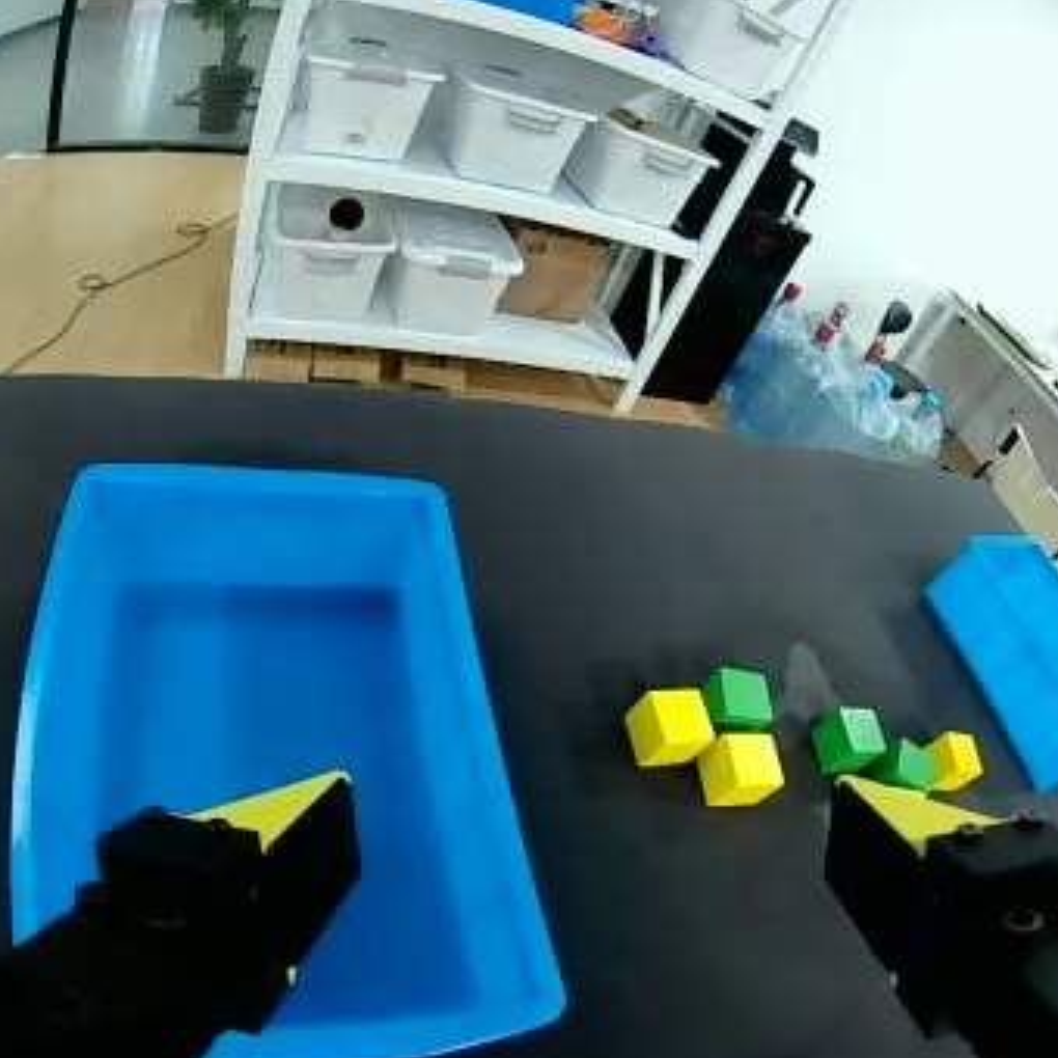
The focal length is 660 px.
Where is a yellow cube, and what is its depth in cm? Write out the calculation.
Position in the image: (667, 726)
Edges: (630, 732), (707, 721)
Size in the image = √((707 − 630)² + (732 − 721)²) = 78 px
Physical size ≈ 3.9 cm
Distance = focal length × physical size ÷ size in the image = 660 × 3.9 ÷ 78 = 33.0 cm
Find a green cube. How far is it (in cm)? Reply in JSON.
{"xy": [847, 735], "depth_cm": 35.1}
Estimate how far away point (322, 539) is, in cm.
28.9
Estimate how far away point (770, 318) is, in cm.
193.5
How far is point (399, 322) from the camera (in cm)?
146.1
